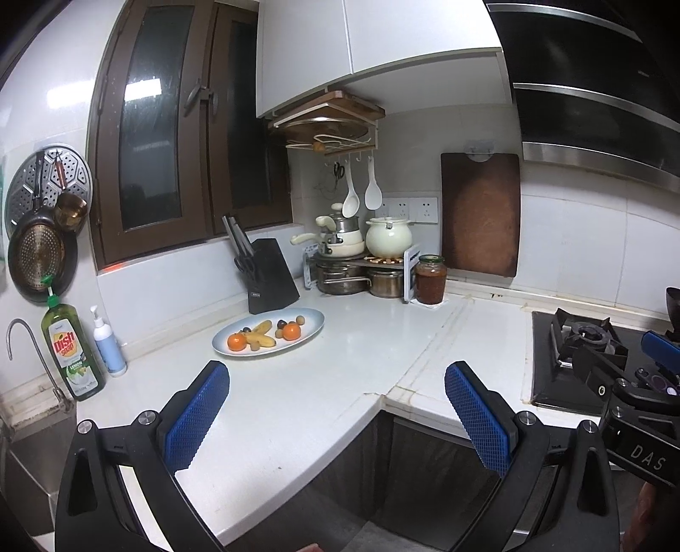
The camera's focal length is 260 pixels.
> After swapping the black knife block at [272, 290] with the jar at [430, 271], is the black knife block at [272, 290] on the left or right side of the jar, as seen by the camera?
right
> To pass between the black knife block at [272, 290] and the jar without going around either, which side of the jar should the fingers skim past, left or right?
left
